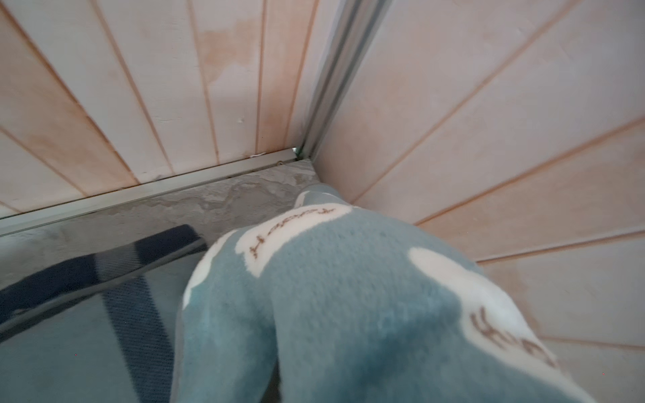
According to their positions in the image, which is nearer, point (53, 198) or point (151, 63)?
point (151, 63)

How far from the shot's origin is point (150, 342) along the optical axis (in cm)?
19.0

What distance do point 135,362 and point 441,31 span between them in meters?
0.36

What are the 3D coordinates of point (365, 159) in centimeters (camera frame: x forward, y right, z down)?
(32.3, 7.9, -5.3)

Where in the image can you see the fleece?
(348, 314)

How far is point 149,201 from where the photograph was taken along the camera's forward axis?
33.0 cm

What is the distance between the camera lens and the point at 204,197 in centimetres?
35.0

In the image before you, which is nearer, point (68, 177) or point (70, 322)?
point (70, 322)

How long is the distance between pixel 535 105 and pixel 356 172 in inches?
8.25

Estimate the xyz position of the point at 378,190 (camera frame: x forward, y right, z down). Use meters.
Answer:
(0.320, 0.097, -0.012)

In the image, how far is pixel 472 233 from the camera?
22.5cm

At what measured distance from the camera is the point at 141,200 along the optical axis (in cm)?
32.6

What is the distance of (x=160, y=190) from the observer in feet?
1.07

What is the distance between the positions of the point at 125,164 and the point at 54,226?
135mm

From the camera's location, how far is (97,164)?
25.4 cm

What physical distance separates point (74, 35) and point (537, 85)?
1.052ft

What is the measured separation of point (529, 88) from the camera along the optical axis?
15.6 cm
